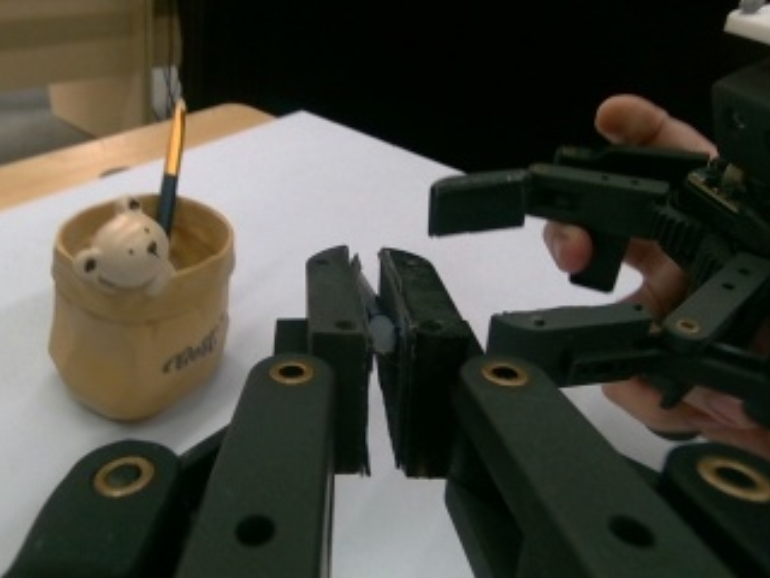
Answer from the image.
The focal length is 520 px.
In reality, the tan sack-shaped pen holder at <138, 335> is 7.3 centimetres wide.
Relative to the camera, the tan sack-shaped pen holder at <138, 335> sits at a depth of 21.2 centimetres.
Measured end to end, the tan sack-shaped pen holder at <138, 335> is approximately 10.3 centimetres.
